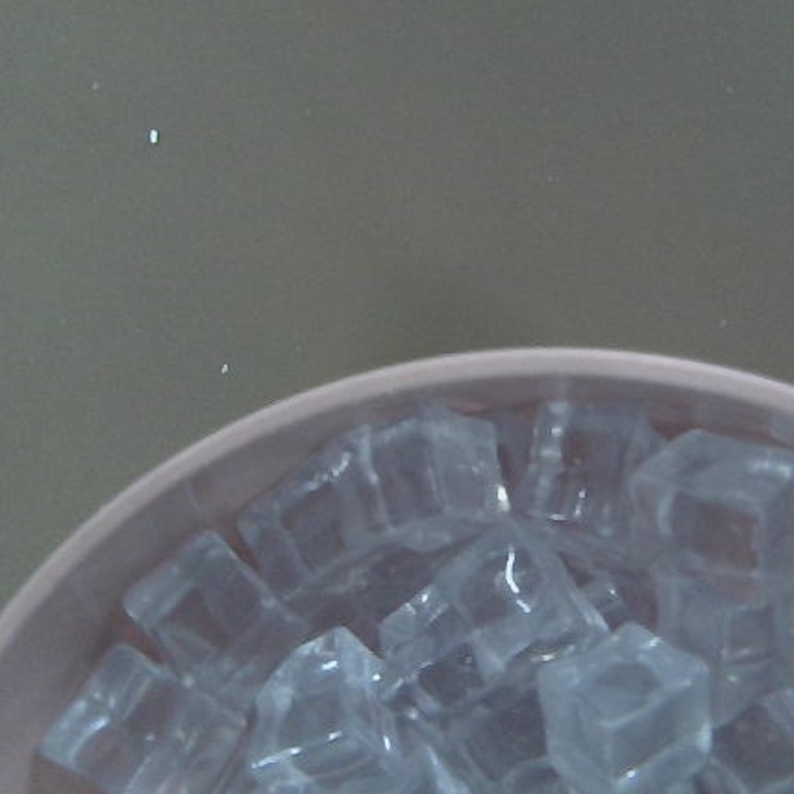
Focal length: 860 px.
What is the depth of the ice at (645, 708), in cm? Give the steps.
Physical size ≈ 2.8 cm
Opposite edges: (543, 708), (707, 708)
Size in the image = 707 − 543 = 164 px
Distance = focal length × physical size / size in the image = 860 × 2.8 / 164 = 14.7 cm
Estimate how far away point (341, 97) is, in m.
0.212
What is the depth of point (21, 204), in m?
0.218
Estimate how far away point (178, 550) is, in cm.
15.0
